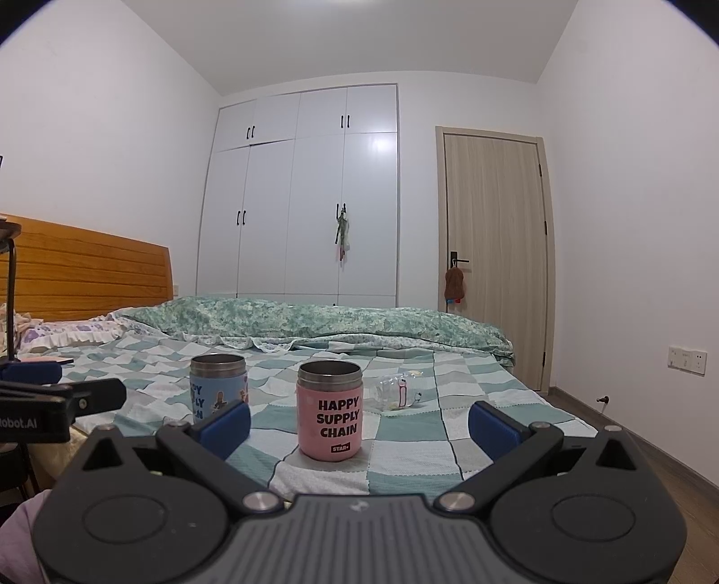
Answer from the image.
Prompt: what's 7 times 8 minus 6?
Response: 50

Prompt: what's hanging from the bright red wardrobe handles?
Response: the handles are black, with a green bunch hanging there

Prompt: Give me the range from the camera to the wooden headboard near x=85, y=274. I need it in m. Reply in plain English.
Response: About 1.34 m.

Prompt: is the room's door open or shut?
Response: shut

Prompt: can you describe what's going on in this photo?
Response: it's a bedroom seen from behind a dark gripper, with a bed covered in a green and white checked sheet. a pink cup, a blue cup and something clear and plastic sit on the bed. behind it there's a white wardrobe and a light wood door.

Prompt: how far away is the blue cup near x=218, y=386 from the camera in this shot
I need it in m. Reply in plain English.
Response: The depth is 0.38 m.

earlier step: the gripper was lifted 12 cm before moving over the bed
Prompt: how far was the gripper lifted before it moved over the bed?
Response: it was lifted 12 cm.

